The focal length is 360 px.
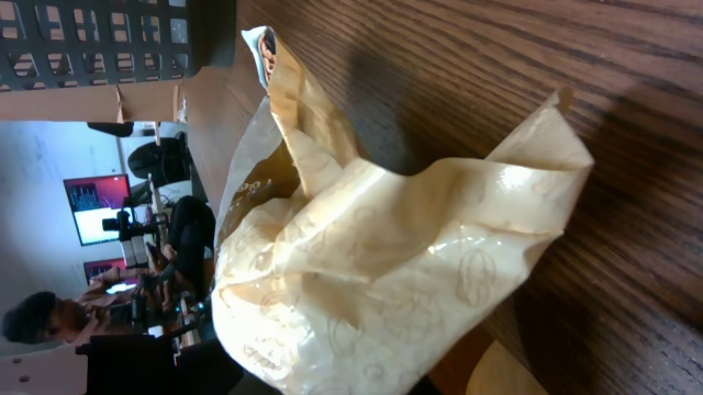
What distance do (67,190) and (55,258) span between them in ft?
2.35

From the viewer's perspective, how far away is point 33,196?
3147 mm

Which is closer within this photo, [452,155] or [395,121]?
[452,155]

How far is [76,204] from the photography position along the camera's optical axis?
2872mm

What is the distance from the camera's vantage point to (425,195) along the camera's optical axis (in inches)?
2.74

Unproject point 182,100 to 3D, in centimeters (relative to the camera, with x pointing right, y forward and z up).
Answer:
(-35.7, 76.6, 20.7)

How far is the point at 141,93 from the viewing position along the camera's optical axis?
0.72 m

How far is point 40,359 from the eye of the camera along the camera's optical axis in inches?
10.25

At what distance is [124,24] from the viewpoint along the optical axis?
29.9 centimetres

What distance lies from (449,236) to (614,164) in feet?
0.17

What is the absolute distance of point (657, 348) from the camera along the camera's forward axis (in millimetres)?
84

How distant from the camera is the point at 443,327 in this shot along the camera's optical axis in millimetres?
67

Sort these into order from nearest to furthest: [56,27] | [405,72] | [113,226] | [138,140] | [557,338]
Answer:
[557,338], [405,72], [56,27], [113,226], [138,140]

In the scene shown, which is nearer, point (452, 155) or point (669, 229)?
point (669, 229)

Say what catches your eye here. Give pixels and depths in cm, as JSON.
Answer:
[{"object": "packet", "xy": [374, 252], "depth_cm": 6.8}]

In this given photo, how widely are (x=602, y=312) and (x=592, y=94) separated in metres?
0.06

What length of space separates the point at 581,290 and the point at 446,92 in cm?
7.8

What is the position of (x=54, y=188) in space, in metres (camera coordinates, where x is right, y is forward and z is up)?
(-2.687, 3.225, 0.071)
